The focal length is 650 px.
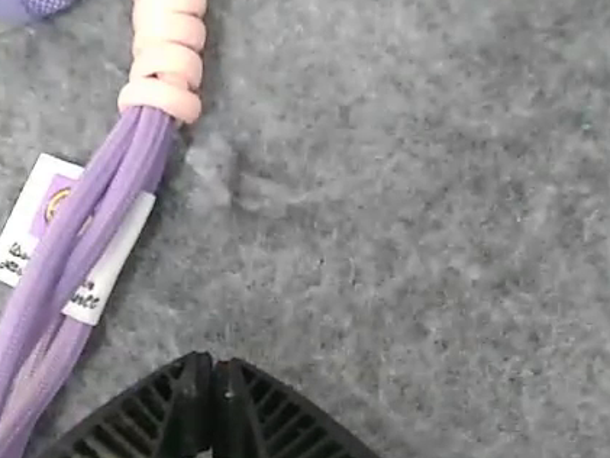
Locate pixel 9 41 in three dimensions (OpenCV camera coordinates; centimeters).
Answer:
(-6.4, -4.1, 14.2)

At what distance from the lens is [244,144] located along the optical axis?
0.14 meters

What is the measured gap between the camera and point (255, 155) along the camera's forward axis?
0.462 ft

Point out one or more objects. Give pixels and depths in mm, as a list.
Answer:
- strap [105,241]: 129 mm

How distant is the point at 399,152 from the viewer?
0.468 feet

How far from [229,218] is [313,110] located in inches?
1.17

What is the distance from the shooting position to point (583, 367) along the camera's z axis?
0.14 m

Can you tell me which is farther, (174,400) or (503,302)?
(503,302)

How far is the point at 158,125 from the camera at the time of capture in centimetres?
13.6

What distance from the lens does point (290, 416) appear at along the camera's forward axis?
0.365ft

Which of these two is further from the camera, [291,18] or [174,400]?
[291,18]

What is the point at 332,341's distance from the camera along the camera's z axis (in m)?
0.14

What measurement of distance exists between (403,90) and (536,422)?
0.07 meters

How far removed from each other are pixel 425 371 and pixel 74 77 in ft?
0.32

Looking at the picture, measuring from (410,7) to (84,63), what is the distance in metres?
0.07

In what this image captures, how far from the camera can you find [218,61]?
0.472ft

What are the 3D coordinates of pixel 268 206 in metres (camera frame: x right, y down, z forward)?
(-0.008, -0.005, 0.139)
